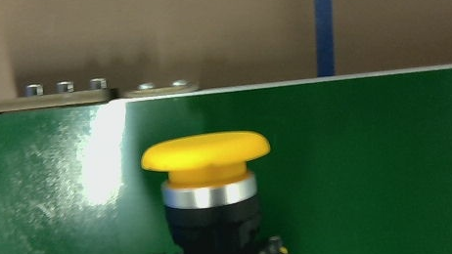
- Estimate depth: the yellow-capped button. Tell me briefly.
- Somewhere near 133 millimetres.
- If you measured the yellow-capped button with a tape, what would you get along its longest side? Tell me briefly.
- I'd say 40 millimetres.
